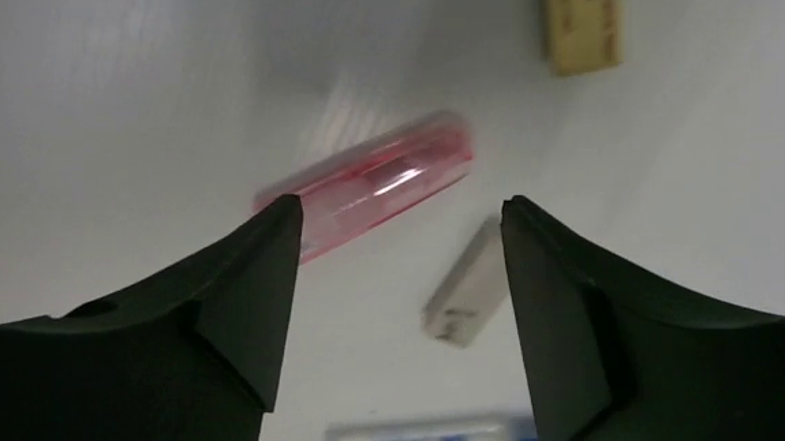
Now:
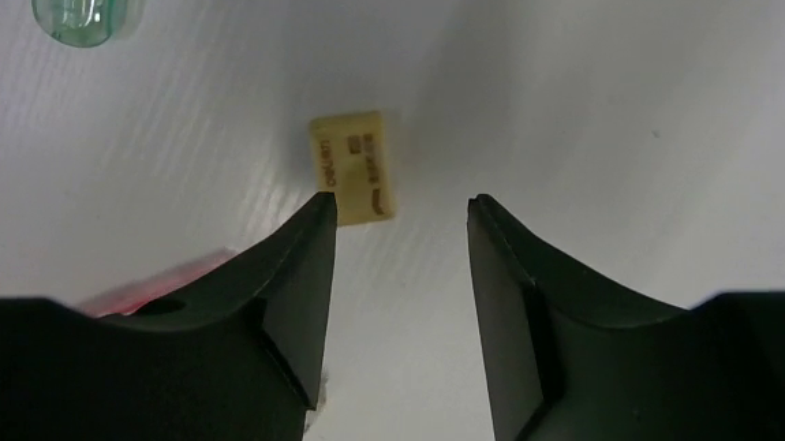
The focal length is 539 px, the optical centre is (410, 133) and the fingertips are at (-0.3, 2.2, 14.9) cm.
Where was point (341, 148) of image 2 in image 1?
out of view
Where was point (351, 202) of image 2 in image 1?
[581, 50]
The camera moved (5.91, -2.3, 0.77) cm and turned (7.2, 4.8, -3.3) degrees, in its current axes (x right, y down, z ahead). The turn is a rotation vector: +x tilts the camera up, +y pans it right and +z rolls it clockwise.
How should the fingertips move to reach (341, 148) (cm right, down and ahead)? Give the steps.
In image 1: out of view, so can't triangulate
Estimated depth ≈ 15.9 cm
Right of the camera = (x − centre x) × depth / focal length = (341 − 410) × 15.9 / 539 = -2.0 cm
Down from the camera = (y − centre y) × depth / focal length = (148 − 133) × 15.9 / 539 = 0.4 cm
From the fingertips = (right, down, depth) − fingertips = (-2.0, 0.4, 15.9) − (-0.3, 2.2, 14.9) = (-1.7, -1.8, 1.0) cm
Between the fingers? no
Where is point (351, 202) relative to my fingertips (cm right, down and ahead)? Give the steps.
In image 1: (581, 50)
Lens distortion: small
Corrected for the turn = (581, 50) rotated by (-7.2, -4.8, 3.3) degrees = (533, 128)
Shift in x = 533 − 351 = 182 px
Pixels from centre = 533 − 410 = 123 px
Depth = (focal length × move right − pixels from centre × move ahead) / shift = (539 × 5.91 − 123 × 0.77) / 182 = (3185.49 − 94.71) / 182 = 3090.78 / 182 = 17.0 cm
Right of the camera = (x − centre x) × depth / focal length = (351 − 410) × 17.0 / 539 = -1.9 cm
Down from the camera = (y − centre y) × depth / focal length = (202 − 133) × 17.0 / 539 = 2.2 cm
From the fingertips = (right, down, depth) − fingertips = (-1.9, 2.2, 17.0) − (-0.3, 2.2, 14.9) = (-1.6, 0.0, 2.1) cm
Between the fingers? maybe
